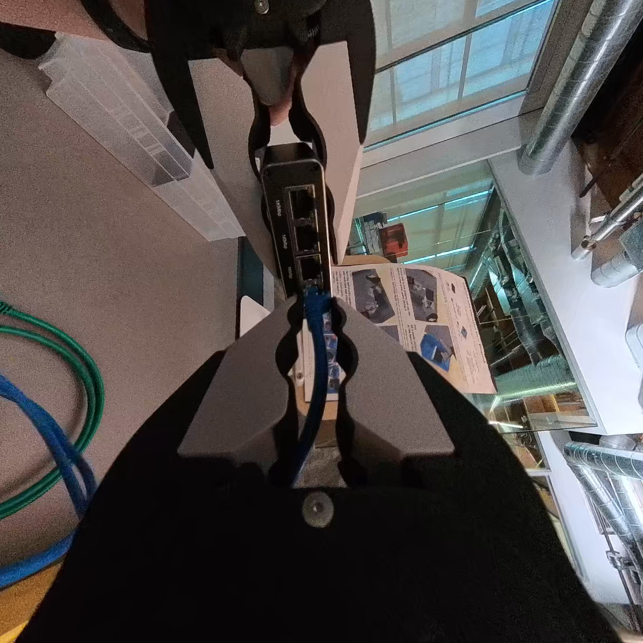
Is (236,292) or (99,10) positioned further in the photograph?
(236,292)

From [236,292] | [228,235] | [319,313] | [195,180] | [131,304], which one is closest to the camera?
[319,313]

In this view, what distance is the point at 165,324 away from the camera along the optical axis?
1.307 ft

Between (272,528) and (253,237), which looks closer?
(272,528)

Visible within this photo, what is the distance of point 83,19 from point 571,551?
4763 millimetres

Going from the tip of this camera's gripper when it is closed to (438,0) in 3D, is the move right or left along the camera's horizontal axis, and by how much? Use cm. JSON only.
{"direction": "right", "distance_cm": 93.1}

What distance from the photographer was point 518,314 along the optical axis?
3.956 meters

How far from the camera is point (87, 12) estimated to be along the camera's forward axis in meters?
0.184

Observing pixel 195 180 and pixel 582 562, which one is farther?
pixel 582 562

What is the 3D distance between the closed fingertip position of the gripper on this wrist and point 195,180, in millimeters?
360

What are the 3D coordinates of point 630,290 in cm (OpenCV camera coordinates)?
(262.4, -26.3, 228.9)

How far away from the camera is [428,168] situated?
10.262 ft

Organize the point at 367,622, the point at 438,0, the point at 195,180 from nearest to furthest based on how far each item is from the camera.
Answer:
the point at 367,622 → the point at 195,180 → the point at 438,0

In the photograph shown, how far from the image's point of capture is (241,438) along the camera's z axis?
0.067 m

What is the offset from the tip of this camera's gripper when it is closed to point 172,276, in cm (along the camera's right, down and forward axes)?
(-23.5, -6.0, 27.4)

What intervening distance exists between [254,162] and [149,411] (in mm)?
344

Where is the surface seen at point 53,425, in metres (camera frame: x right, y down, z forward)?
(-0.221, 0.085, 0.222)

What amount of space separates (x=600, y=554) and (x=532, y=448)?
3.652ft

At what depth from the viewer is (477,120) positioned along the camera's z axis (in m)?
2.996

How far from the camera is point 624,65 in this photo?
2.290m

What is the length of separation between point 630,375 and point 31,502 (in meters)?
3.298

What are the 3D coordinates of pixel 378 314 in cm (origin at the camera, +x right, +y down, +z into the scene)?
(11.6, -1.3, 55.3)

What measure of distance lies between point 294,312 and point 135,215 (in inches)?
15.31

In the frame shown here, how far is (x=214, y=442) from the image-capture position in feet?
0.218

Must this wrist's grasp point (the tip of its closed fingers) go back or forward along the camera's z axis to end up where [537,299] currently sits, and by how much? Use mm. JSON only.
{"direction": "forward", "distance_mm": 3121}

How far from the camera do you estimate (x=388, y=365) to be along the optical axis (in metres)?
0.090

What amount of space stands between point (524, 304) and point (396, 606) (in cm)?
443.8
